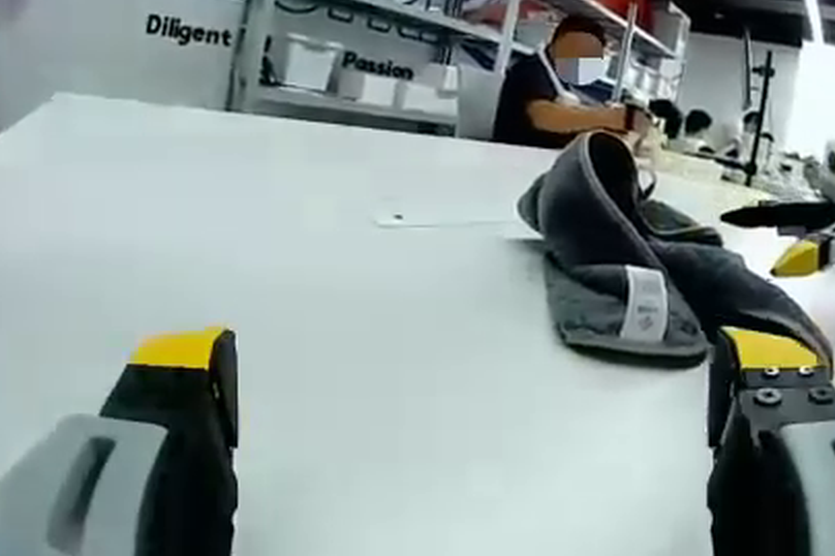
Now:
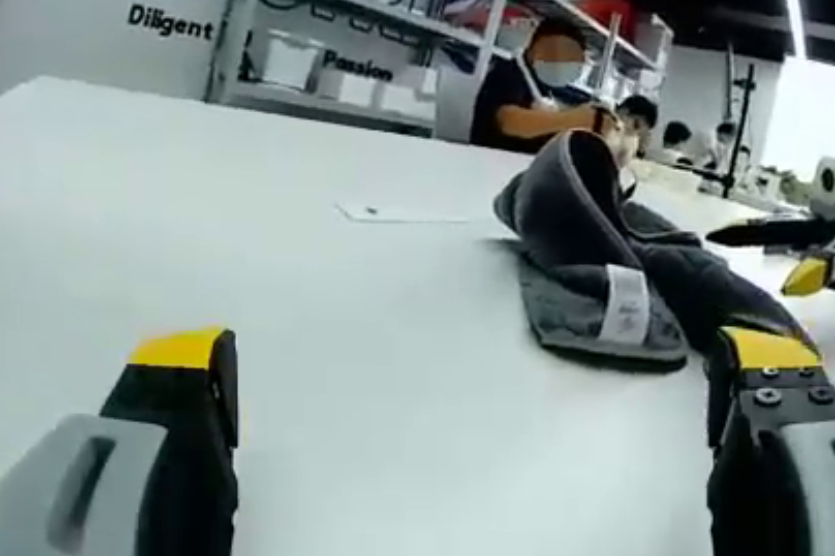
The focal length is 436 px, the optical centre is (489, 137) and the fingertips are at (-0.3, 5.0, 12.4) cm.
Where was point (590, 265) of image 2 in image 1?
[610, 265]
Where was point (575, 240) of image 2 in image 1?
[596, 241]
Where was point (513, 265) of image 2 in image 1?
[538, 265]
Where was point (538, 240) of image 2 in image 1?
[561, 241]
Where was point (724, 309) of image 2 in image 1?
[739, 306]
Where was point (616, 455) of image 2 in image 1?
[633, 452]
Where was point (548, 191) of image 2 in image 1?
[569, 193]
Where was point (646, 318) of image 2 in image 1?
[664, 316]
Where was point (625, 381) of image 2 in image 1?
[645, 378]
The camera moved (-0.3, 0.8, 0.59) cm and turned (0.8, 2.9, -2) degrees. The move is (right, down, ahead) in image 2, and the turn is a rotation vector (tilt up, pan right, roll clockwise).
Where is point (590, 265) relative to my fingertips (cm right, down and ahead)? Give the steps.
In image 1: (610, 265)
Lens distortion: small
With the camera's turn undone = (610, 265) rotated by (-0.8, -2.9, 2) degrees = (582, 274)
Shift in y = 274 - 265 = 9 px, too small to triangulate
Depth ≈ 31.3 cm
Right of the camera ≈ 7.6 cm
Down from the camera ≈ 9.7 cm
Offset = (right, down, depth) - fingertips = (7.6, 9.7, 31.3) - (-0.3, 5.0, 12.4) = (7.9, 4.7, 18.9) cm
Between the fingers? no
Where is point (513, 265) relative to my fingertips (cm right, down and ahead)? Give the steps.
In image 1: (538, 265)
Lens distortion: small
With the camera's turn undone = (538, 265) rotated by (-0.8, -2.9, 2) degrees = (511, 272)
Shift in y = 272 - 265 = 7 px, too small to triangulate
Depth ≈ 38.2 cm
Right of the camera ≈ 2.2 cm
Down from the camera ≈ 11.6 cm
Offset = (right, down, depth) - fingertips = (2.2, 11.6, 38.2) - (-0.3, 5.0, 12.4) = (2.5, 6.6, 25.8) cm
Between the fingers? no
